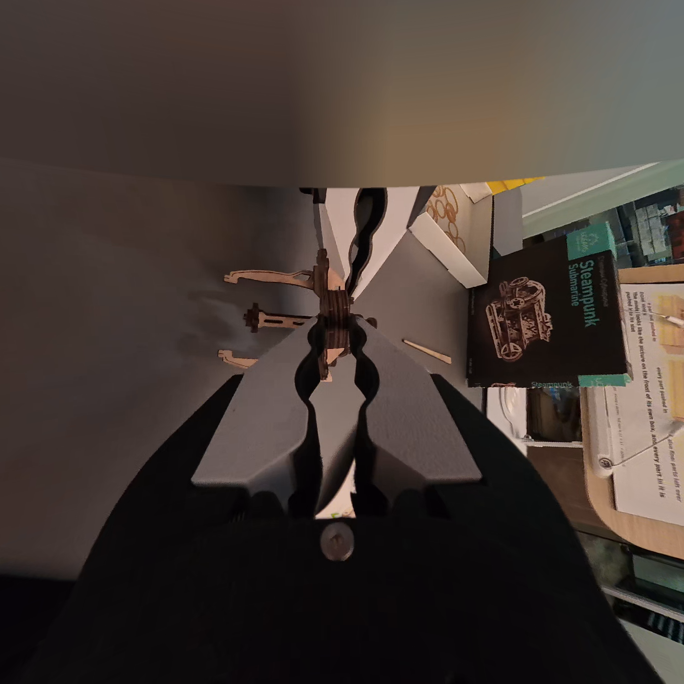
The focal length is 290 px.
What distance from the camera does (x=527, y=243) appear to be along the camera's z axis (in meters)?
3.318

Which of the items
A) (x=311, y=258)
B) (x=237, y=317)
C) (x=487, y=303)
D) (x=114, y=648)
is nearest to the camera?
(x=114, y=648)

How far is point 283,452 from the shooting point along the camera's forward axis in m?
0.069

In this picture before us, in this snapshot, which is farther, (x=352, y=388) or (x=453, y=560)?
(x=352, y=388)

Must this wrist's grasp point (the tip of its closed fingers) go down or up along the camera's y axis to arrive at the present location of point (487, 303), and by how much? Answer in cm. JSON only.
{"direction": "up", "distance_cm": 4.5}

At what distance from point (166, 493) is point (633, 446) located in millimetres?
462

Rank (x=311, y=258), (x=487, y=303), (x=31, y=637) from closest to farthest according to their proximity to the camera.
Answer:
(x=31, y=637) < (x=311, y=258) < (x=487, y=303)

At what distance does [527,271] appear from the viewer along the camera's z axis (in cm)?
40.0

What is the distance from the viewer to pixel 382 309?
317 millimetres

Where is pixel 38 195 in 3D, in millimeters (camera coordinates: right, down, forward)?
(-157, -76, 148)

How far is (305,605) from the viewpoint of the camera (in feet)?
0.141

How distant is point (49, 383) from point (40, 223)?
82mm

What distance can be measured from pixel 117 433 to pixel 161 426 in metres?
0.021

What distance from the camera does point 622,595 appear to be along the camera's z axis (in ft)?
8.404

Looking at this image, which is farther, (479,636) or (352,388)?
(352,388)

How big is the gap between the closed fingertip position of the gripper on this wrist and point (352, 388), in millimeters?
135

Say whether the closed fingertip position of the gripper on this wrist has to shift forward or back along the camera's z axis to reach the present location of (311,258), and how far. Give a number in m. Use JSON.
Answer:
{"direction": "forward", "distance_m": 0.109}

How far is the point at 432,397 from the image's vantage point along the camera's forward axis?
86 millimetres

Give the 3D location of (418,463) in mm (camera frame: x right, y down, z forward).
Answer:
(18, 28, 67)

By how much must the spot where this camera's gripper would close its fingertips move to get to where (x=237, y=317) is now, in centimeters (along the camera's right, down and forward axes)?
(-7.5, -0.5, 5.6)

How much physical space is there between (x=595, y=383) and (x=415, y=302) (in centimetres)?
21.0

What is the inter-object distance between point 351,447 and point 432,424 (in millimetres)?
203

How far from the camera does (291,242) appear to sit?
250 mm

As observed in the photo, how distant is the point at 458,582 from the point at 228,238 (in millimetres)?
227

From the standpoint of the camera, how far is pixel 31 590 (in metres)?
0.125

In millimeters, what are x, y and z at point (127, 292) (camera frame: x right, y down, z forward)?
(-126, -29, 168)

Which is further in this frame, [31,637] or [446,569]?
[31,637]
